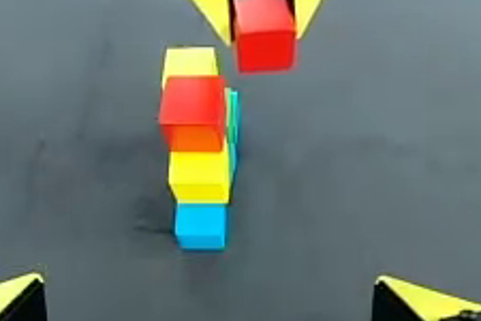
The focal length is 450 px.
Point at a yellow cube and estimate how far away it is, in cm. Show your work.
Pixel: (197, 174)
Endpoints: (169, 173), (229, 173)
Size in the image = 229 - 169 = 60 px
Real size: about 3.2 cm
Distance = focal length * real size / size in the image = 450 * 3.2 / 60 = 24.0 cm
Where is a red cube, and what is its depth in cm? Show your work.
Pixel: (264, 22)
Endpoints: (236, 32), (296, 32)
Size in the image = 296 - 236 = 60 px
Real size: about 3.0 cm
Distance = focal length * real size / size in the image = 450 * 3.0 / 60 = 22.5 cm
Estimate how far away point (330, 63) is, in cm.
37.9
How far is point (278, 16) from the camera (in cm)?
22.4
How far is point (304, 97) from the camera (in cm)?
36.3
